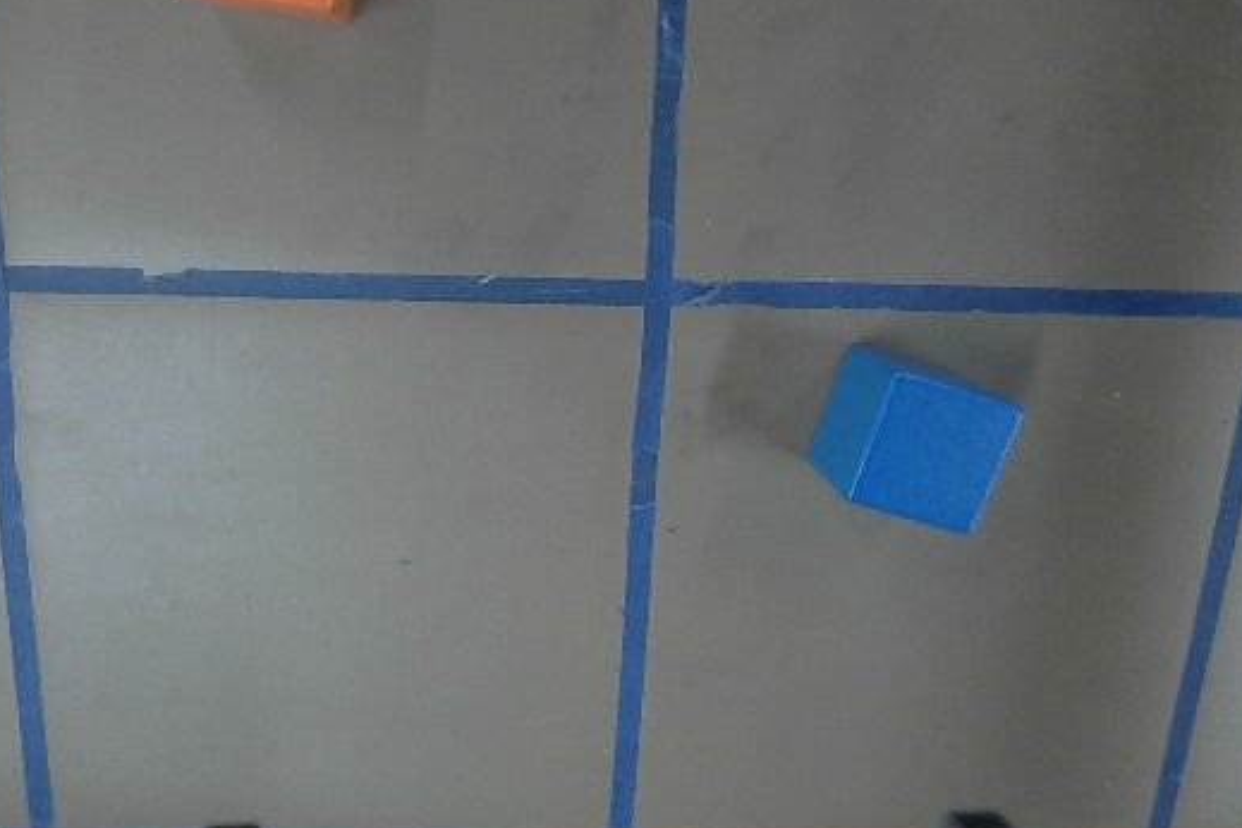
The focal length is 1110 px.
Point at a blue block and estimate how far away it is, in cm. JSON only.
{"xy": [915, 443], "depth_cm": 38.0}
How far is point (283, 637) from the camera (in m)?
0.450
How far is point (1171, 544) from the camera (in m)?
0.449
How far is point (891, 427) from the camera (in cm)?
37.9
